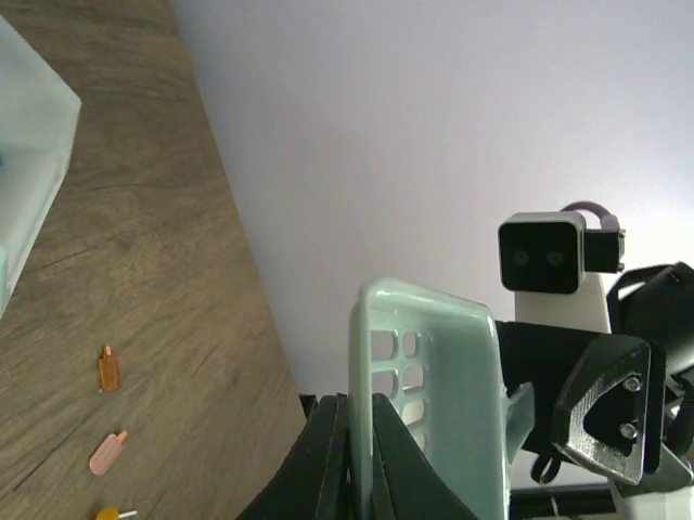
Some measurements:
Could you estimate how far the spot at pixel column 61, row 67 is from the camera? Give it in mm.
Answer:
Approximately 343 mm
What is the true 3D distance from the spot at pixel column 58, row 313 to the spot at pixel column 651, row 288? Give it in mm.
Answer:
Approximately 406 mm
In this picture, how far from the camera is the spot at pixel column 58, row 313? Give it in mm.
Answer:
Approximately 299 mm
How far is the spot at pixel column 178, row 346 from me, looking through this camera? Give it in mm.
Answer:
Approximately 424 mm
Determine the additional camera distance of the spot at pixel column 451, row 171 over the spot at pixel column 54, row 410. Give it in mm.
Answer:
Approximately 342 mm
